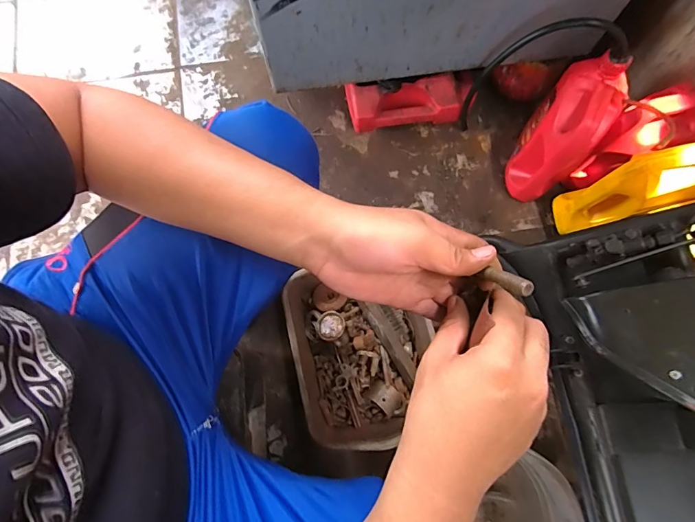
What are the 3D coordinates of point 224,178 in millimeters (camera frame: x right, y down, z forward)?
(-96, -65, 316)

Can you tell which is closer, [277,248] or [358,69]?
[277,248]

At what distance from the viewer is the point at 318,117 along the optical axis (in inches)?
38.34

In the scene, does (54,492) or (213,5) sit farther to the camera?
(213,5)

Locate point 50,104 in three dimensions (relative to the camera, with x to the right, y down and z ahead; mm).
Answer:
(-232, -123, 315)

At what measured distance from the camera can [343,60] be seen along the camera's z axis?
731 mm

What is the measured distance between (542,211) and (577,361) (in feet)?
1.583

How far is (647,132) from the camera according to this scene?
2.368 feet

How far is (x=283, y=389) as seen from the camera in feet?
2.721

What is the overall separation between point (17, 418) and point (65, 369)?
49 millimetres

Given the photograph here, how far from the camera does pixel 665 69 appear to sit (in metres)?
0.816

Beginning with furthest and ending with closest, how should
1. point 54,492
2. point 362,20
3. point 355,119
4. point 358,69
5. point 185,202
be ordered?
point 355,119, point 358,69, point 362,20, point 185,202, point 54,492

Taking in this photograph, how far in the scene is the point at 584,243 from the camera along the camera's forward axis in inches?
20.78

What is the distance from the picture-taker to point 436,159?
3.098 ft

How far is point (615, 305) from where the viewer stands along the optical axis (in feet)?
1.404

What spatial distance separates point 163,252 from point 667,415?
598 millimetres

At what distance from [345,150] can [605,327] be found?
0.674 metres

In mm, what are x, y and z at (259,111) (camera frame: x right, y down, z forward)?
(-93, -159, 429)

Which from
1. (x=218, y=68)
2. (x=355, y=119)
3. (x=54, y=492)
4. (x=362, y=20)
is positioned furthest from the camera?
(x=218, y=68)

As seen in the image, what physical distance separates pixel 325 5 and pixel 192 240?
45.0 centimetres

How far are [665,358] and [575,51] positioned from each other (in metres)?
0.666

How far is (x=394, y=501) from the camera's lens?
260mm

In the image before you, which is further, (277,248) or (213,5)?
(213,5)
